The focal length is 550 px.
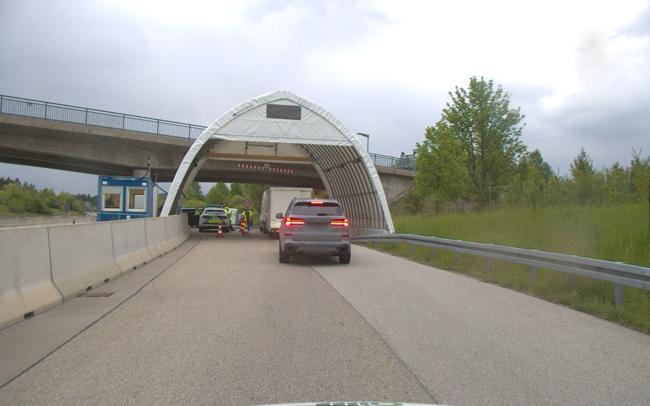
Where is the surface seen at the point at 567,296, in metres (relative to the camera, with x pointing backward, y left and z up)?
(-9.07, -3.94, -1.53)

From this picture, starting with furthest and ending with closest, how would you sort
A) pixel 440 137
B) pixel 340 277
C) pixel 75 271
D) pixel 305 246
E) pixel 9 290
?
pixel 440 137 > pixel 305 246 > pixel 340 277 > pixel 75 271 > pixel 9 290

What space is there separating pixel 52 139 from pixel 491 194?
32100 mm

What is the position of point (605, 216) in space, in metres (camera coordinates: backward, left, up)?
(-14.89, -7.51, -0.44)

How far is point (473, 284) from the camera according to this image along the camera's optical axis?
10935 millimetres

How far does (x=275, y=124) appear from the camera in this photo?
25210mm

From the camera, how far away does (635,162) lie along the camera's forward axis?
25050mm

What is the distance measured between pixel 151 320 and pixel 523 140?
38.8 meters

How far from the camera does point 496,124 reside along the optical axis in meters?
41.5

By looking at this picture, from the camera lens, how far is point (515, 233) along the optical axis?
17.0 m

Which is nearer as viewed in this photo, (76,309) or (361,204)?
(76,309)

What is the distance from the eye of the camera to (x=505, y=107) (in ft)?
138

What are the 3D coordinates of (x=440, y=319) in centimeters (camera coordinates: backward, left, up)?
(-749, -151, -157)

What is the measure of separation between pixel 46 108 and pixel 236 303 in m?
32.7

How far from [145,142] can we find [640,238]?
35281 mm

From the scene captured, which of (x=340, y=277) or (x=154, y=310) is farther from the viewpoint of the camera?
(x=340, y=277)

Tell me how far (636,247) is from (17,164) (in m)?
47.7

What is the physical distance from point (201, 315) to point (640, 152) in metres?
23.8

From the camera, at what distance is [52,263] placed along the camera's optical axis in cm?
856

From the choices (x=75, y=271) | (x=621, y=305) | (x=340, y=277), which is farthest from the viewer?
(x=340, y=277)

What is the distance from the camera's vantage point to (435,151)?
121 feet

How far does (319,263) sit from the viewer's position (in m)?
15.0
